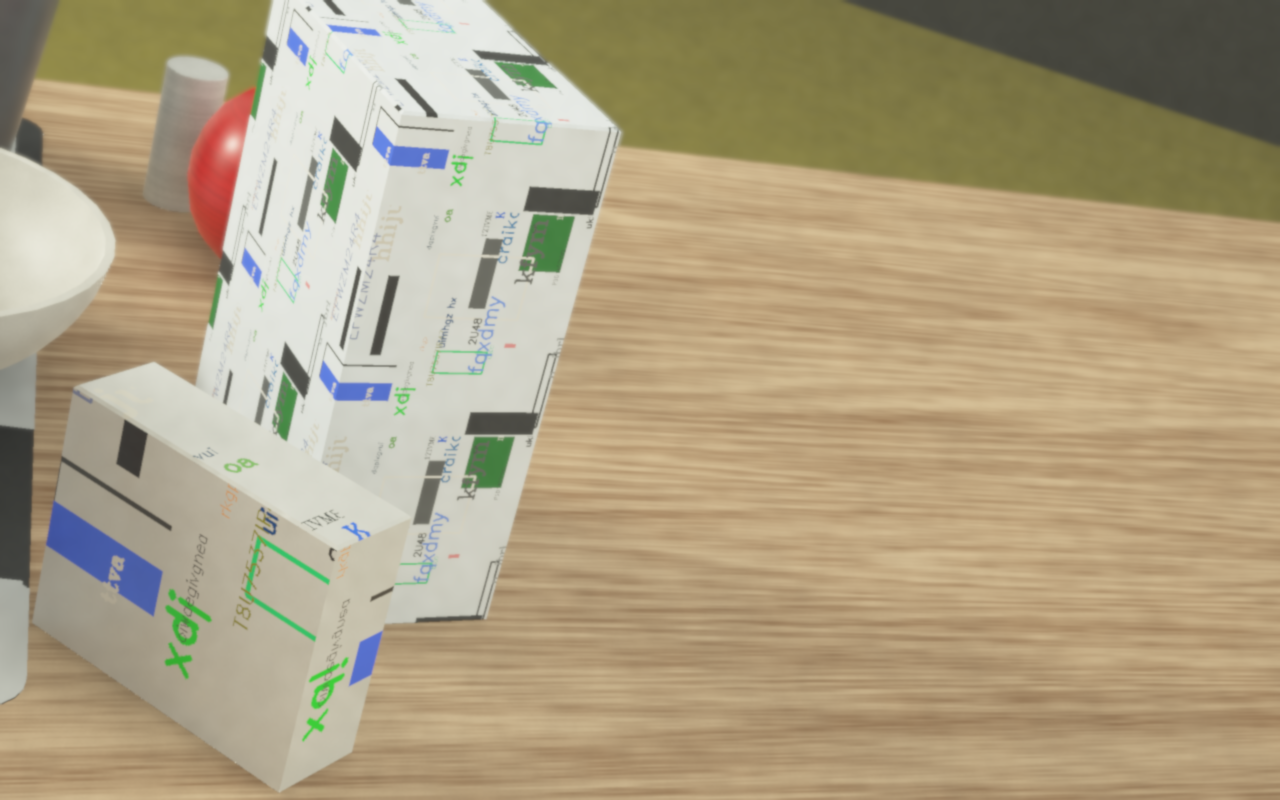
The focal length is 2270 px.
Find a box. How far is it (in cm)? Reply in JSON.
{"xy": [218, 572], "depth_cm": 55.6}
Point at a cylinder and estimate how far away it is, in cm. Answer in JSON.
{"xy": [181, 127], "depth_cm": 84.5}
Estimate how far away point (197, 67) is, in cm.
84.7
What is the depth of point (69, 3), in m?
2.87
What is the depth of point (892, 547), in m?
0.77
